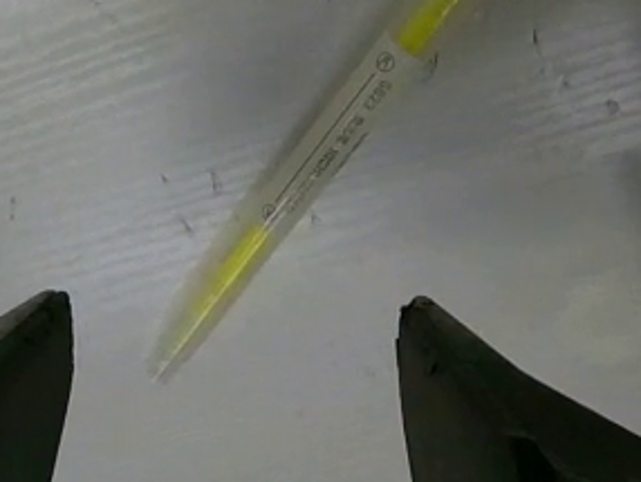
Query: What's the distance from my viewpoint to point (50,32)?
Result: About 16.8 cm
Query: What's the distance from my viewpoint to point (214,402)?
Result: About 22.3 cm
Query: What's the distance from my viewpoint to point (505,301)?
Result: About 20.4 cm
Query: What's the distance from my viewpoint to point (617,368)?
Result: About 21.5 cm
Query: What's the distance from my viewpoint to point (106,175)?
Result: About 18.6 cm
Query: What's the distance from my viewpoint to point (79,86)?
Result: About 17.5 cm
